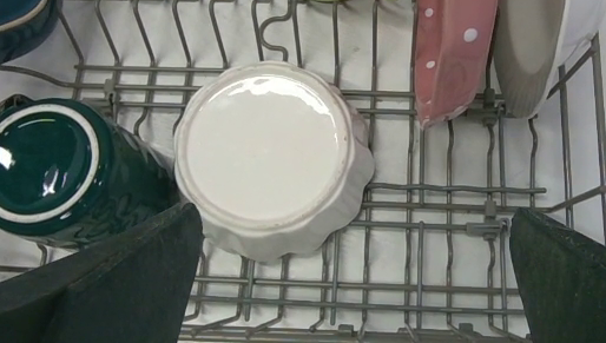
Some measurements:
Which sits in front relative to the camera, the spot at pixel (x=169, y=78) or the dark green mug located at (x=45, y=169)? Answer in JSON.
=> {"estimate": "dark green mug located at (x=45, y=169)"}
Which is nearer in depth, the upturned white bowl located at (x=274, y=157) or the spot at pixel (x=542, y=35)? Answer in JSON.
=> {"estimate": "spot at pixel (x=542, y=35)"}
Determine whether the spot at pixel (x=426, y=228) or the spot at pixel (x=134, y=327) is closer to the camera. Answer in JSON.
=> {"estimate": "spot at pixel (x=134, y=327)"}
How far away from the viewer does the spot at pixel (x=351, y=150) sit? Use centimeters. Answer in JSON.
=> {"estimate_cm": 33}
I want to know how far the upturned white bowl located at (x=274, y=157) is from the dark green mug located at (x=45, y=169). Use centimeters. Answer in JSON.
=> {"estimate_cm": 13}
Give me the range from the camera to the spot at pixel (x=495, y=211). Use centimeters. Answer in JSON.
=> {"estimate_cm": 35}
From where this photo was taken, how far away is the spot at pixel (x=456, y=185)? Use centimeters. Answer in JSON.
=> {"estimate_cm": 36}
